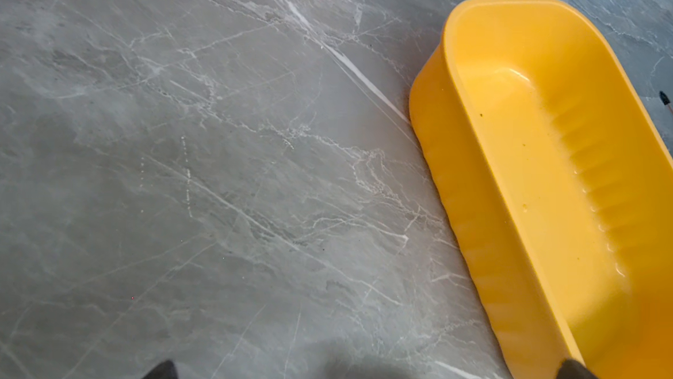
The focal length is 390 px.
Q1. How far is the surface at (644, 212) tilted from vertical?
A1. 5 deg

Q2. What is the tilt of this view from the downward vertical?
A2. 27 deg

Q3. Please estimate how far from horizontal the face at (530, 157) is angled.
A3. 0 deg

